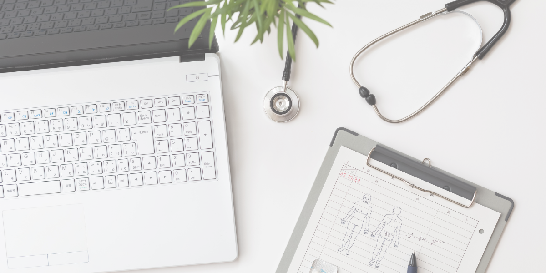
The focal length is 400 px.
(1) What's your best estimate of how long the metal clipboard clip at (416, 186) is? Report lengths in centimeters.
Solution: 13.9cm
